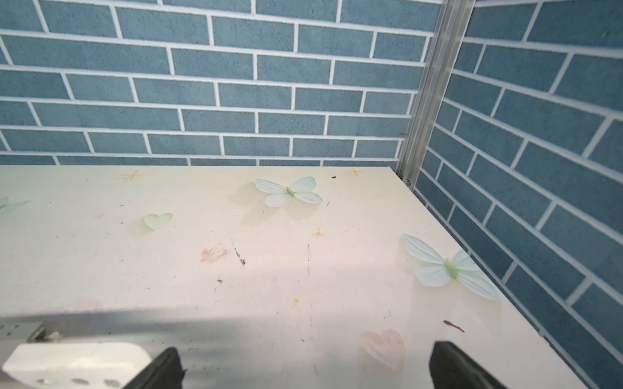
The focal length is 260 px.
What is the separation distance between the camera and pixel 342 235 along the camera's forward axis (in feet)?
1.099

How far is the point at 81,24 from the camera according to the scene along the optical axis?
36.4 cm

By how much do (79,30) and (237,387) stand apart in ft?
1.594

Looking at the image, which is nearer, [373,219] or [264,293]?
[264,293]

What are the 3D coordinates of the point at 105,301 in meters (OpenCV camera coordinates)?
(-0.189, 0.092, 0.224)

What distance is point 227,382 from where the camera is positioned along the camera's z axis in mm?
182

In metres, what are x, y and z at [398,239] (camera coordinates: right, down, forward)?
(0.113, 0.056, 0.340)

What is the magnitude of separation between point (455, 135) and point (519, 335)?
301 mm

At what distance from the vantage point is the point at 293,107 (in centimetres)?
45.0

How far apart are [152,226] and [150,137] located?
20.6cm

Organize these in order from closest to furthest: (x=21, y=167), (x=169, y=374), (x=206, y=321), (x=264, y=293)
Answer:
(x=169, y=374)
(x=206, y=321)
(x=264, y=293)
(x=21, y=167)

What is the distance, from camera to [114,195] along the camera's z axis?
1.195ft

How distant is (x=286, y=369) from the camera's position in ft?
0.638

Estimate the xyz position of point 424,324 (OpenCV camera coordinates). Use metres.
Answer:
(0.105, 0.114, 0.240)

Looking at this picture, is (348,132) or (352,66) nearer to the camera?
(352,66)

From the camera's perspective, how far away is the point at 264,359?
0.653 feet

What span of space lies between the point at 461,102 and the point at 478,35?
0.088 m

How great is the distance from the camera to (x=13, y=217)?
0.998 ft

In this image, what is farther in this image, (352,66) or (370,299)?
(352,66)

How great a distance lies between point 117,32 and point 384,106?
16.87 inches

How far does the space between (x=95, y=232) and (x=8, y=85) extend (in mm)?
298

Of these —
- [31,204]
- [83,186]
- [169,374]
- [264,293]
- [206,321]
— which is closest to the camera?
[169,374]

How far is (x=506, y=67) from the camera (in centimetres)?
36.6
